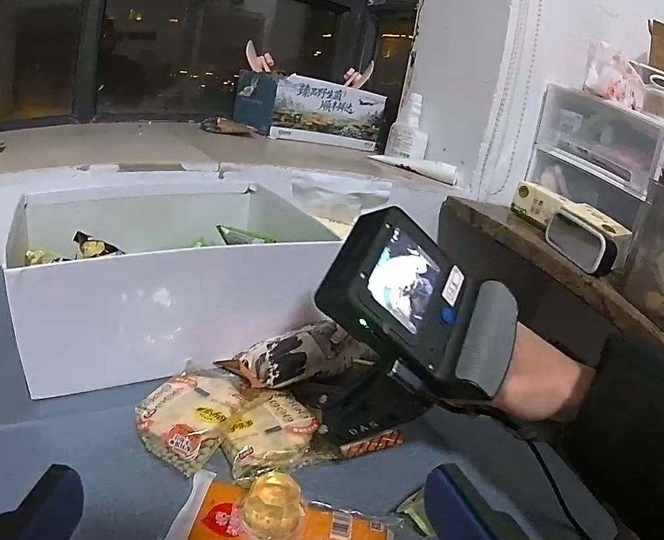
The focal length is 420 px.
Relative to the camera, the surface at <421, 82> sits at a depth of ninety-three centimetres.
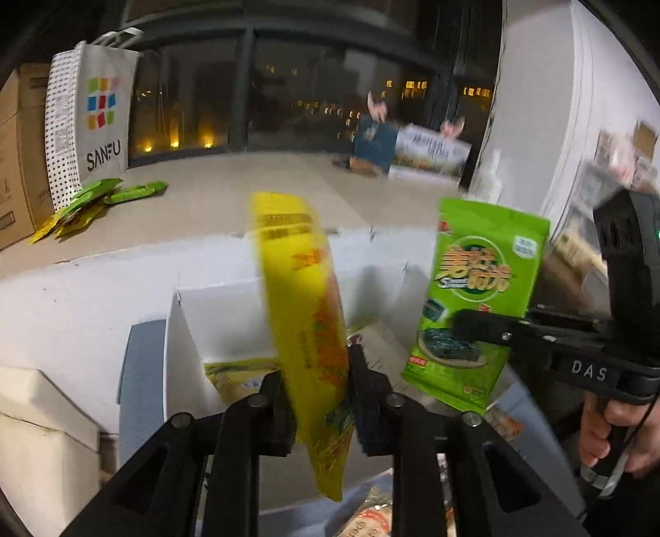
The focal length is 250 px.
Relative to the camera, the open white box at pixel <182, 331> sits at a depth of twenty-two centimetres.
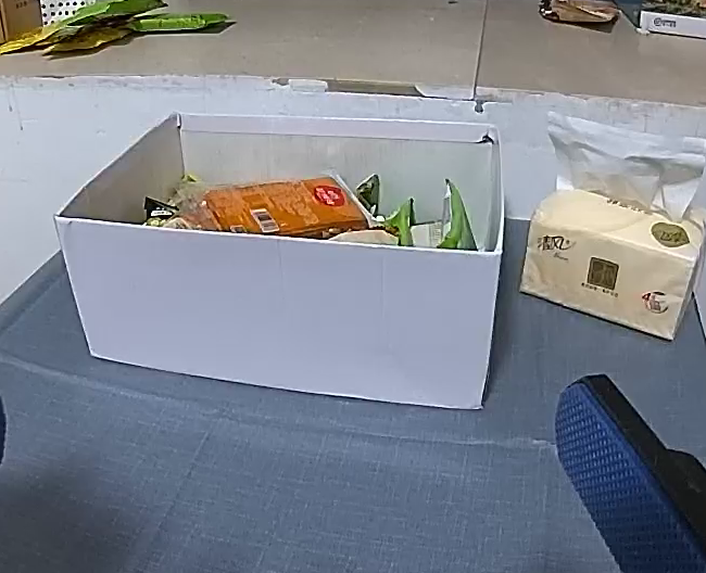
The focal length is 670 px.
Relative to the camera, the tissue pack at pixel <613, 272> sits at a depth of forty-seven centimetres.
